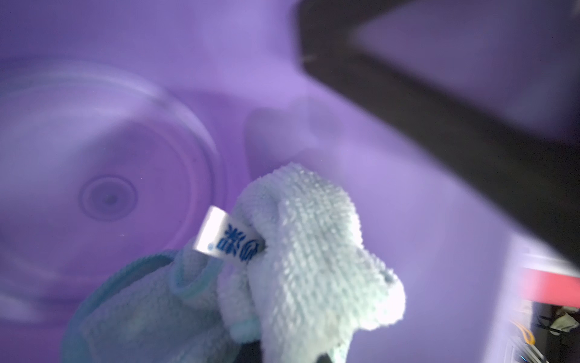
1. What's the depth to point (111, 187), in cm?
9.2 cm
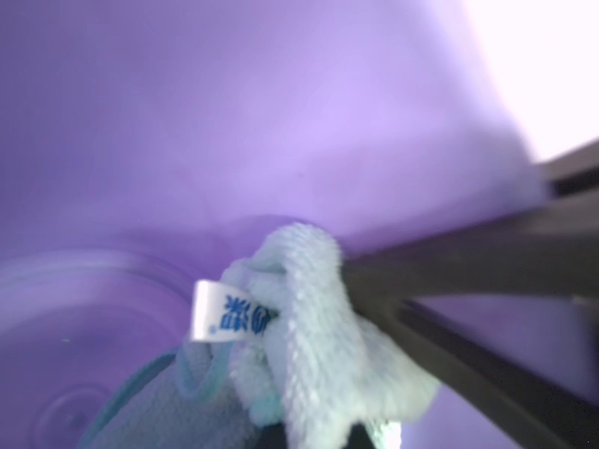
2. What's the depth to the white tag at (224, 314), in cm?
7.1 cm
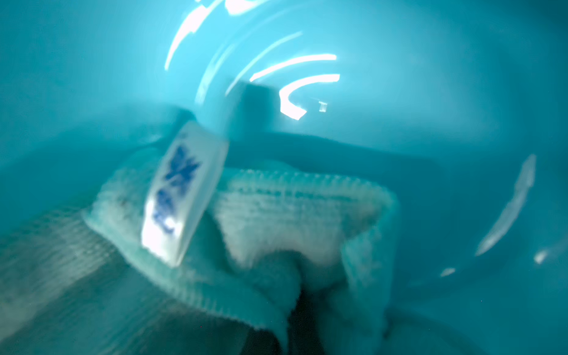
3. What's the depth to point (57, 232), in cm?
6.3 cm
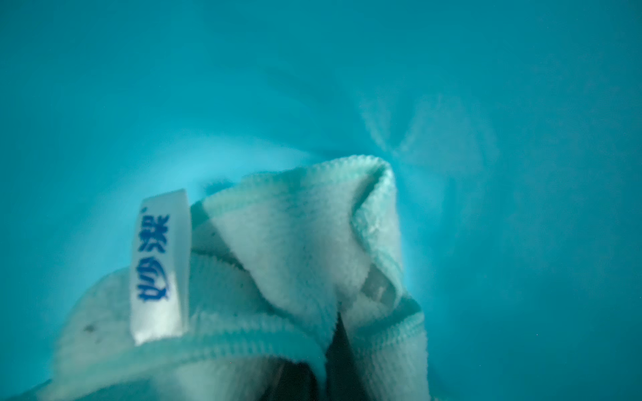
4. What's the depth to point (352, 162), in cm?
8.2 cm
